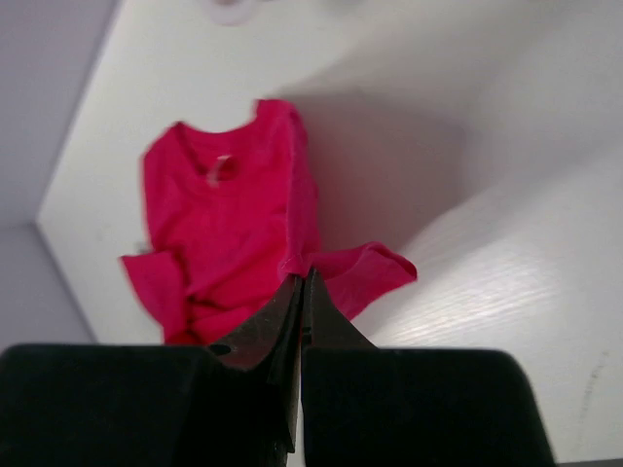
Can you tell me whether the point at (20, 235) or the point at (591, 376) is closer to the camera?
I'd say the point at (591, 376).
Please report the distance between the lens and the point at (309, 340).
Approximately 8.3cm.
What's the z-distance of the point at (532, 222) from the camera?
About 29.8cm from the camera.
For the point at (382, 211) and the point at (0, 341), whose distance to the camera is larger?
Farther: the point at (0, 341)
